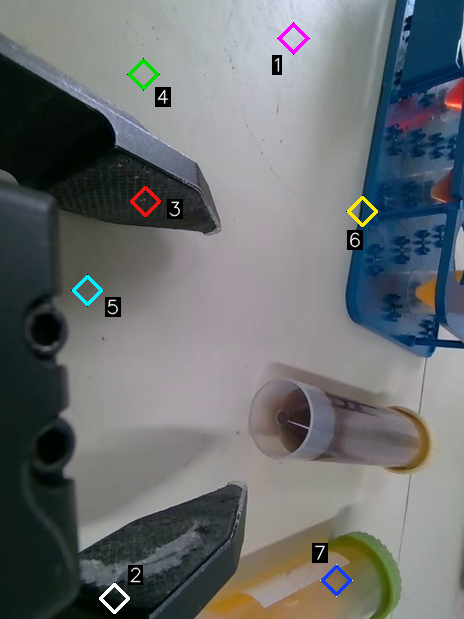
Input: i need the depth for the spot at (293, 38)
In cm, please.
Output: 14.7 cm.
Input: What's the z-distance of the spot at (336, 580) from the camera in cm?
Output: 15.6 cm.
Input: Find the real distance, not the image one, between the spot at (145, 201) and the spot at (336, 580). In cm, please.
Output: 16.8 cm.
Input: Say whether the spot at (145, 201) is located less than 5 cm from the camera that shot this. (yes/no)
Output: No.
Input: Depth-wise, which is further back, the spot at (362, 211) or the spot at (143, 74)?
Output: The spot at (362, 211).
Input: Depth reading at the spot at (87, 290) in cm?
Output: 9.6 cm.
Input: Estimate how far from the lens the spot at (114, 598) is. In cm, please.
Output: 6.0 cm.
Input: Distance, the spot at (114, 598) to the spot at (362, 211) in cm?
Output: 17.8 cm.
